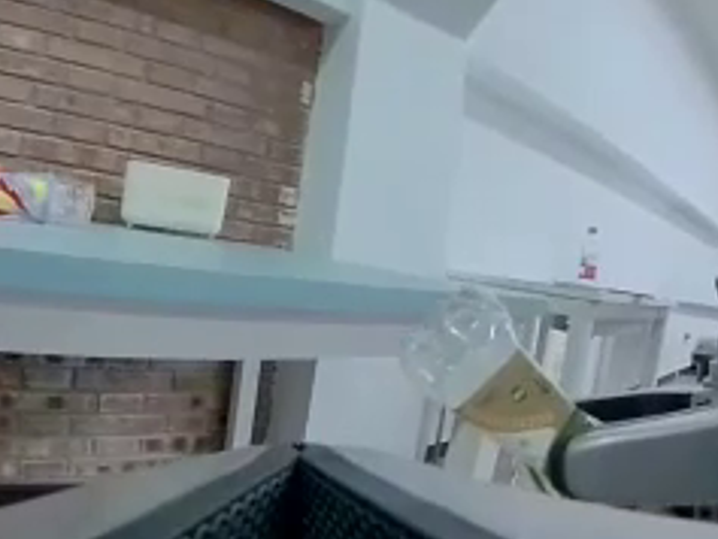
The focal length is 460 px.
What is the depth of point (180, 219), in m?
0.874
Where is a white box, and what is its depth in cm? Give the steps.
Location: (159, 198)
Edge pixels: (125, 192), (224, 206)
Span in the image = √((224 - 125)² + (206 - 192)²) = 100 px
True span ≈ 19.4 cm
Depth = focal length × true span / span in the image = 460 × 19.4 / 100 = 89.2 cm
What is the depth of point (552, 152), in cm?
193.1
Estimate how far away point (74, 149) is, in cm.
96.1
